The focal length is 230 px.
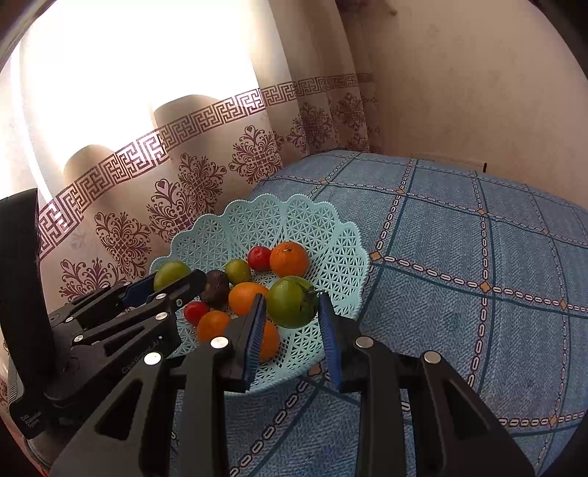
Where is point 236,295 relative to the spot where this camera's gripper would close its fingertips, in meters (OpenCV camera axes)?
(-0.050, 0.010, 0.062)

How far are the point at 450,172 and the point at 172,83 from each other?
547mm

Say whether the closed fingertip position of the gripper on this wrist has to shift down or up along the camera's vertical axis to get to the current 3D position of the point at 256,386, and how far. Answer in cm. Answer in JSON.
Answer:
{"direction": "down", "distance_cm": 4.9}

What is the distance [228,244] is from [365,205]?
185 millimetres

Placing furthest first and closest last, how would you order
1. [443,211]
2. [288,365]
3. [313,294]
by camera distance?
[443,211] > [288,365] > [313,294]

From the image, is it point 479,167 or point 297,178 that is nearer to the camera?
point 297,178

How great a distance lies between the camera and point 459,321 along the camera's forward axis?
0.501 ft

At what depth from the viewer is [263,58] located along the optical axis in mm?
394

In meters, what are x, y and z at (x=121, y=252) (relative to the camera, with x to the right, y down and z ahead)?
(-0.300, 0.018, 0.318)

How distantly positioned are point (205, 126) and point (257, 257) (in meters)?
0.333

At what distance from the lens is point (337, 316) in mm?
97

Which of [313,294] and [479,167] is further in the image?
[479,167]

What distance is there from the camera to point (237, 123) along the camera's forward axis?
0.395 meters

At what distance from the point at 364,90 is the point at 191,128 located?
2.897 ft

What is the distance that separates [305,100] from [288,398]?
0.657 m

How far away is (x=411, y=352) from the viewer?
0.149m

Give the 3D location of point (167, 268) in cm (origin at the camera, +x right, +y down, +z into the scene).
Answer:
(-9.7, 2.1, 15.8)

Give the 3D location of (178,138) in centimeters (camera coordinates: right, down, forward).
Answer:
(-21.9, -19.9, 36.3)

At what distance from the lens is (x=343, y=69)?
0.595 metres

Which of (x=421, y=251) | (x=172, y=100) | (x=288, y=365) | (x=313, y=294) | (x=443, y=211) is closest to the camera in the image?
(x=313, y=294)

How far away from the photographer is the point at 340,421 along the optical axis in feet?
0.401

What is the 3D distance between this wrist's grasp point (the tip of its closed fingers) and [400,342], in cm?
10.3

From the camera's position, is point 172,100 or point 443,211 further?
point 172,100

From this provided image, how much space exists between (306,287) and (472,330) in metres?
0.163

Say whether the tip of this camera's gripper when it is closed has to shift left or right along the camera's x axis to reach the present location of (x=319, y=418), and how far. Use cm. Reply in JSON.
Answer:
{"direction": "right", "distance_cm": 1.9}

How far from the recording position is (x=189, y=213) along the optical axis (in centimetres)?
32.4

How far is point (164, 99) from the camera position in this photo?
311mm
